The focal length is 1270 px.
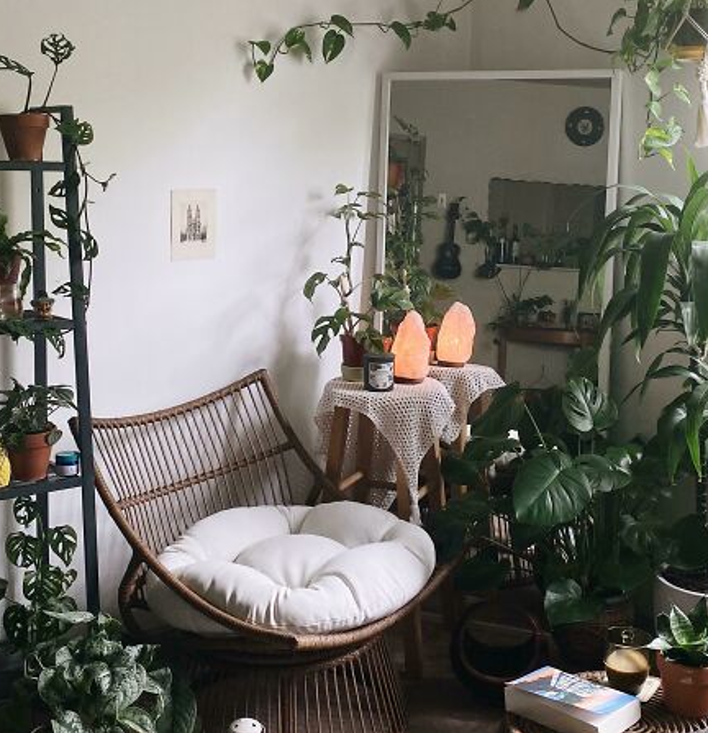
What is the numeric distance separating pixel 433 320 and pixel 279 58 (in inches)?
33.4

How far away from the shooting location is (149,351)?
344 centimetres

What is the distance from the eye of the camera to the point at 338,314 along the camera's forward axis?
3538mm

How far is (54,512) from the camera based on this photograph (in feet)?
10.9

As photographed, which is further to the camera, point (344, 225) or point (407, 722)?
point (344, 225)

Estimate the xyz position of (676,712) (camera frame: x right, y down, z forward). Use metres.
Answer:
(0.60, 0.65, 2.34)

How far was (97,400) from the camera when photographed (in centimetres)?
335

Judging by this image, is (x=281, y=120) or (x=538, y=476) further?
(x=281, y=120)

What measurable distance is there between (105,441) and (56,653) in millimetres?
707

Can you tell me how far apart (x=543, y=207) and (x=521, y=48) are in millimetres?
573

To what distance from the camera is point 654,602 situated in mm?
3124

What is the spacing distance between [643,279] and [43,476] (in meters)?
1.45

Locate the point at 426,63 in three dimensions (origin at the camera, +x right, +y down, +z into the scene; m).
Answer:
(0.23, -0.94, 3.98)

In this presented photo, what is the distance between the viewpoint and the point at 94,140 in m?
3.25

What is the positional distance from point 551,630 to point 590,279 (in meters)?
0.90

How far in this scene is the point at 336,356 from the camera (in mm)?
3868

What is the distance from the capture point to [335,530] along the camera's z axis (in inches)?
128

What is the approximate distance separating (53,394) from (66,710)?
28.9 inches

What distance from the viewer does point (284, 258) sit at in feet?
12.1

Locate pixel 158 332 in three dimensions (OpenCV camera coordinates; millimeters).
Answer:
(-525, -91, 3450)
